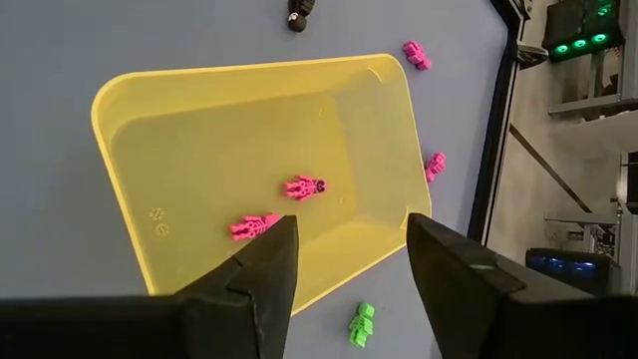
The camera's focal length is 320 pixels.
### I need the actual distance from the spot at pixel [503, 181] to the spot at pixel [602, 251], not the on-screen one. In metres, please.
1.107 metres

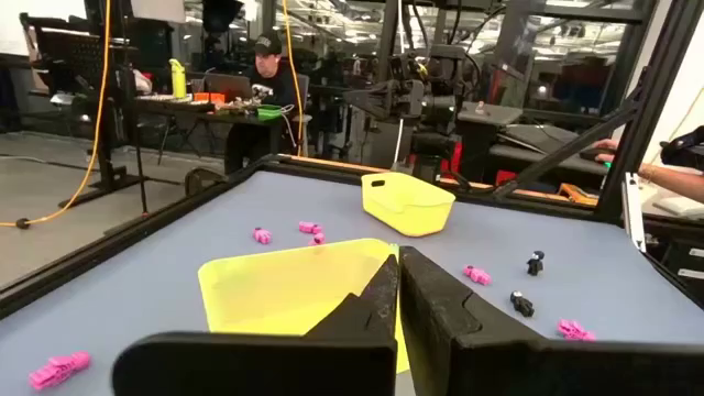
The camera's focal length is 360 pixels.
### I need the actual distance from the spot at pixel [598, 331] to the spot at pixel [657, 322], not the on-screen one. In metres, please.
0.087 metres

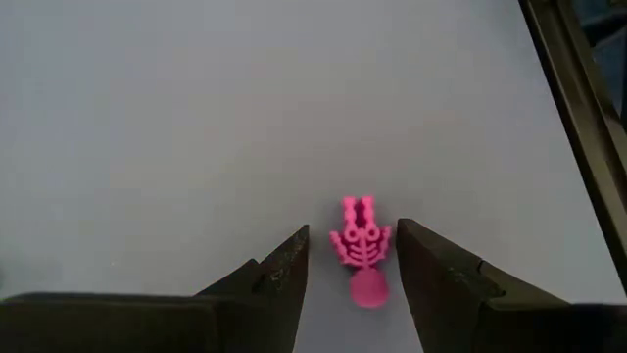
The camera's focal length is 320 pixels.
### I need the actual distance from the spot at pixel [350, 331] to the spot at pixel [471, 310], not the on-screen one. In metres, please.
0.052 metres

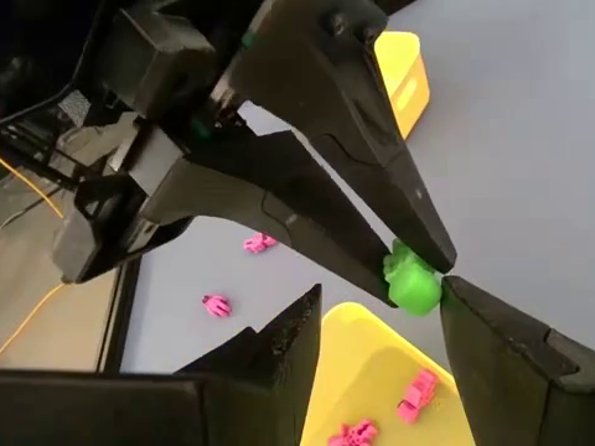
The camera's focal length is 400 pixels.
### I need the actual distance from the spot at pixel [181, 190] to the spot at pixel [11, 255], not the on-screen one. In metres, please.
3.720 metres

